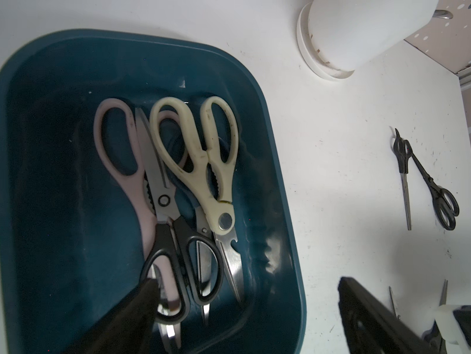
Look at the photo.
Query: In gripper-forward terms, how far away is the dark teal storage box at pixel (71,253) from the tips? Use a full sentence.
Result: The forward distance from the fingertips along the gripper's axis to the dark teal storage box at pixel (71,253) is 41 millimetres.
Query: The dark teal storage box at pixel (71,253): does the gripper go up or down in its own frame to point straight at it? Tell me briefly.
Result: You'd move down.
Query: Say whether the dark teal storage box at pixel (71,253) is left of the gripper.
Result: yes
